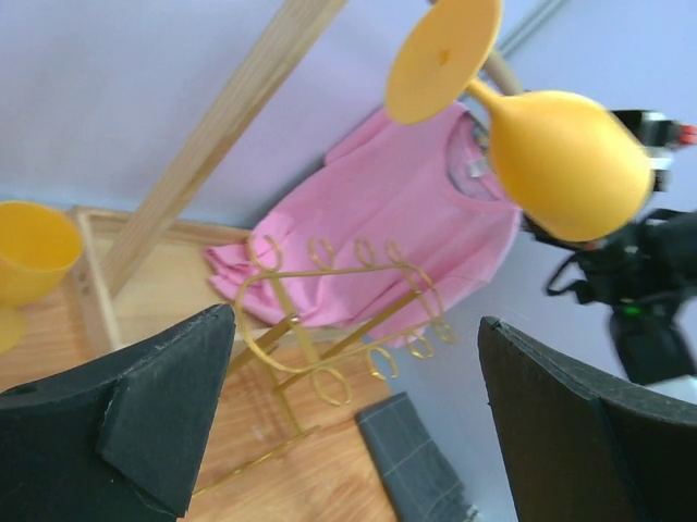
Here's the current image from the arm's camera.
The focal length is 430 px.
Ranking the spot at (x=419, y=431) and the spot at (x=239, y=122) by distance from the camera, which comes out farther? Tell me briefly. Probably the spot at (x=419, y=431).
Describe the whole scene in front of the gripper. Two dark gripper fingers reach in from the bottom over a wooden surface with a looped metal wire rack on it. Yellow goblets are at the left and upper right, and a pink garment lies behind the rack near a wooden frame. Part of some dark robotic equipment is blurred at the right, against a pale background.
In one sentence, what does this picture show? It shows a gripper's view of a tabletop with a wire rack, yellow goblets and a piece of pink clothing.
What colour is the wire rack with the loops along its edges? Gold or brassy yellow
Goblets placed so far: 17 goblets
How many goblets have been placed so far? So far, 17 goblets have been placed.
